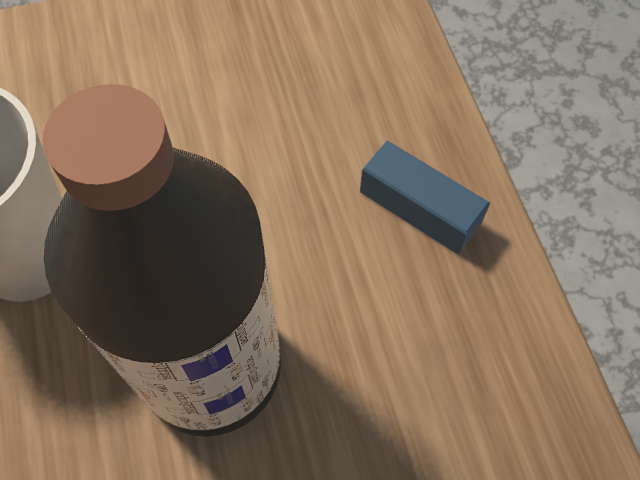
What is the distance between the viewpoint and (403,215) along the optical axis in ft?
1.27

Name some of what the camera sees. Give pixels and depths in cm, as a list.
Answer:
- bottle [160,263]: 20.2 cm

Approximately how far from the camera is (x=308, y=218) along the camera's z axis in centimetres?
39.2

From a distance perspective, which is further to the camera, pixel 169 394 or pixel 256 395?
pixel 256 395

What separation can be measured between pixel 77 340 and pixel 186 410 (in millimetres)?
97

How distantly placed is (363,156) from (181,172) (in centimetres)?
21.9

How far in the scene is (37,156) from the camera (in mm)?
300

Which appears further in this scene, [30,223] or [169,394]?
[30,223]

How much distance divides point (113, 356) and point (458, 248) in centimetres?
19.9

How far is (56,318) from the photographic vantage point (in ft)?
1.20

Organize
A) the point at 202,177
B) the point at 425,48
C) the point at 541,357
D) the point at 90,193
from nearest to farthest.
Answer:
the point at 90,193, the point at 202,177, the point at 541,357, the point at 425,48

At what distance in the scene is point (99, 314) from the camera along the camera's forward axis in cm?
21.3

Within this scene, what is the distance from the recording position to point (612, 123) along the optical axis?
156.7 centimetres

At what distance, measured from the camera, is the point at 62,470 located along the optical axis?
0.33 meters

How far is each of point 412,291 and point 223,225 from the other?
0.18 meters

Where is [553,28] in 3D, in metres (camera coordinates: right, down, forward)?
(0.546, -0.495, 1.687)

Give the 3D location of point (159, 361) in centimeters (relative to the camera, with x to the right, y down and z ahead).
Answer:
(-5.2, 3.9, 23.3)

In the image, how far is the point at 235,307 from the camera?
22.6 cm
